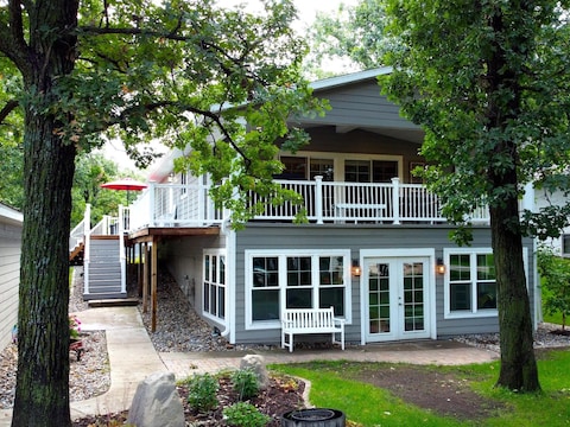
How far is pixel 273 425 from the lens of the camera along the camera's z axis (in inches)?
231

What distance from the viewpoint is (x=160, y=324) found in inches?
532

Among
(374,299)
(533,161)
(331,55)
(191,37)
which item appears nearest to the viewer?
(191,37)

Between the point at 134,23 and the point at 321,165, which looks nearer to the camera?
the point at 134,23

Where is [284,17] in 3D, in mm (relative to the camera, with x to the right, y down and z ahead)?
(-5, -2365, 6699)

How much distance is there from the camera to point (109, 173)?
33756mm

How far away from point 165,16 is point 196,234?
628 cm

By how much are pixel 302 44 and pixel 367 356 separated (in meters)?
6.12

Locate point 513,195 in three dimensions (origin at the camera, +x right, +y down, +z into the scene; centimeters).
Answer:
(301, -24, 722)

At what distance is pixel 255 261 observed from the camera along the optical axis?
11.4 metres

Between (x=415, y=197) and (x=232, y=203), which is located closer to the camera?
(x=232, y=203)

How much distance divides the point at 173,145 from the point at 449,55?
4.25 m

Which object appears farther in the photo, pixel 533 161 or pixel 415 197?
pixel 415 197

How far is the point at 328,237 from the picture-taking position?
465 inches

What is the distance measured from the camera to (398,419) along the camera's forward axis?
6.33 meters

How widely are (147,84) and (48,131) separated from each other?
104 cm

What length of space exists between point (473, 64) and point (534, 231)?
2379mm

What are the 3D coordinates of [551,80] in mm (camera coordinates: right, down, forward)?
(3427, -1718, 7039)

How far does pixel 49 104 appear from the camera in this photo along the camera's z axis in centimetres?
506

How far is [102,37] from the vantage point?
7368 mm

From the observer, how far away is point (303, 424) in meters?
4.83

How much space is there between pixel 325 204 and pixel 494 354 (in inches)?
178

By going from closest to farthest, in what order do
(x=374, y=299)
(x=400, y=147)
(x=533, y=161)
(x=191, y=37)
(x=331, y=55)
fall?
(x=191, y=37) → (x=533, y=161) → (x=374, y=299) → (x=400, y=147) → (x=331, y=55)
